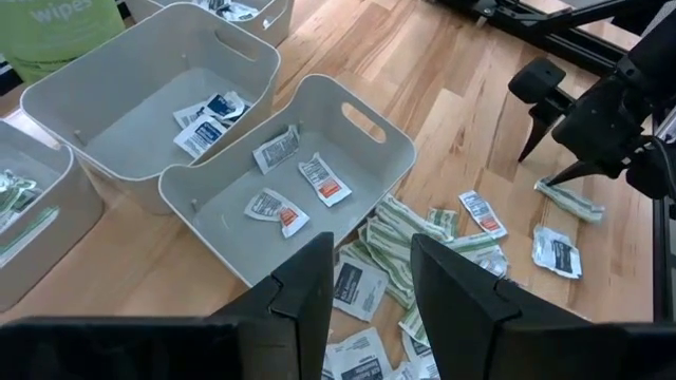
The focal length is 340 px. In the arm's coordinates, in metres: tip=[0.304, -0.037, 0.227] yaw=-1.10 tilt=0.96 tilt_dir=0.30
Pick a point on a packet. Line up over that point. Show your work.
Packet: pixel (332, 190)
Where the gripper would land: (291, 355)
Offset right in the image ≈ 0.029 m
Offset up in the image ≈ 0.159 m
Image right, in the arm's axes = (cos(yaw), sin(yaw)) = (cos(-1.10), sin(-1.10)) = (0.454, -0.891)
Image up, in the arm's axes = (-sin(yaw), cos(yaw)) = (0.891, 0.454)
Move = offset right × image right + offset up × image up = 0.029 × (0.454, -0.891) + 0.159 × (0.891, 0.454) = (0.155, 0.046) m
New position = tip + move = (0.304, -0.037) + (0.155, 0.046) = (0.459, 0.009) m
Distance to move = √(0.155² + 0.046²) = 0.162 m
Lined up before the move (within 0.02 m)? 0.162 ≥ 0.02, so no
